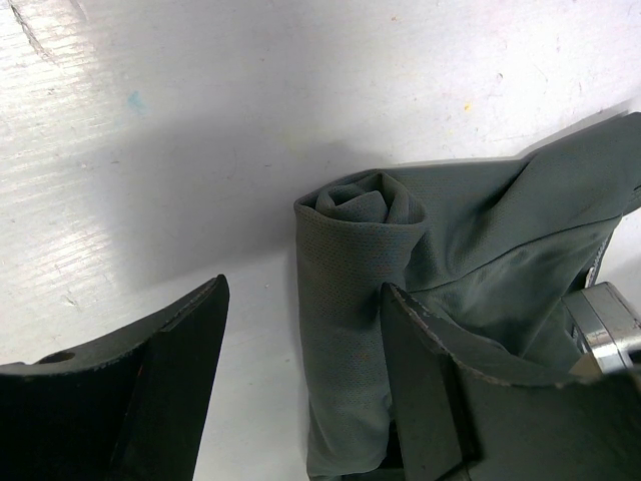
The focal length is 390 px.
**Question:** what's the real distance the spot at column 317, row 160 to the spot at column 611, row 95
A: 1.4 in
B: 4.1 in
C: 2.4 in
D: 7.1 in
**Answer:** D: 7.1 in

**Question:** Along the viewing direction, how far away is the spot at column 317, row 160?
A: 13.8 in
B: 6.6 in
**Answer:** B: 6.6 in

**Question:** Length of the straight line joining the spot at column 525, row 282 and the spot at column 201, row 182?
A: 8.0 in
B: 5.0 in
C: 2.0 in
D: 3.2 in
**Answer:** A: 8.0 in

